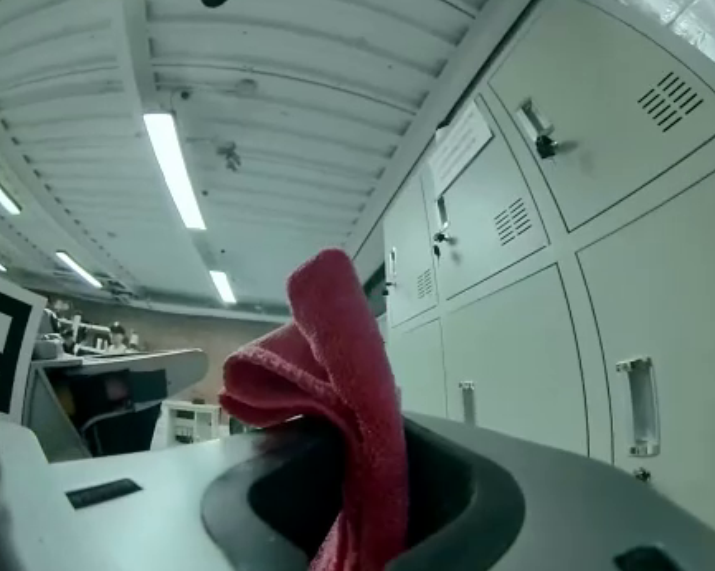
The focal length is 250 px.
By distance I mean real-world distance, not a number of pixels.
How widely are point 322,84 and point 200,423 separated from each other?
529.6 cm

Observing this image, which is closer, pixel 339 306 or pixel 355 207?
pixel 339 306

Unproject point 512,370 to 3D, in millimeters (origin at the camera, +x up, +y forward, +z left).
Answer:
(-133, 336, -241)

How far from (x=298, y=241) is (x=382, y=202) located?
1388 mm

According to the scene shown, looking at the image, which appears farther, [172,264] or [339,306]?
[172,264]

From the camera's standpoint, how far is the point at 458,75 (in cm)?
106.9

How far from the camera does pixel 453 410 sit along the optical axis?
1.476ft

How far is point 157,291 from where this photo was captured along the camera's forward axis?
4337 mm

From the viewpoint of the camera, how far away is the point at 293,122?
1580 mm

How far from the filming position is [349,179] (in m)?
2.130

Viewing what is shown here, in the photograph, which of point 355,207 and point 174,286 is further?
point 174,286

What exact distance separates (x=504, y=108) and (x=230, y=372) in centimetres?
59.3

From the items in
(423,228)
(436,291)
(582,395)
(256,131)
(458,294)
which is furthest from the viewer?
(256,131)

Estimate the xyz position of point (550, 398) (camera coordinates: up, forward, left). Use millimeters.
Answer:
(-153, 264, -259)

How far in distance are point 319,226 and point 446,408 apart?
2601 millimetres

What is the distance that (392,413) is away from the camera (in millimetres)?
73

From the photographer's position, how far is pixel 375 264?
307.4cm

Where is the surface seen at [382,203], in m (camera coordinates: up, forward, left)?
(0.722, 2.126, -0.214)

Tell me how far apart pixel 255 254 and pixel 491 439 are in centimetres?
368.0

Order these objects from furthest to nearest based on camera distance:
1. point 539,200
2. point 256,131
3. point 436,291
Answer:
1. point 256,131
2. point 436,291
3. point 539,200

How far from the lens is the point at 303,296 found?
0.083m

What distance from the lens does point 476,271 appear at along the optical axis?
448 mm

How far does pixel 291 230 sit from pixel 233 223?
67.7 cm
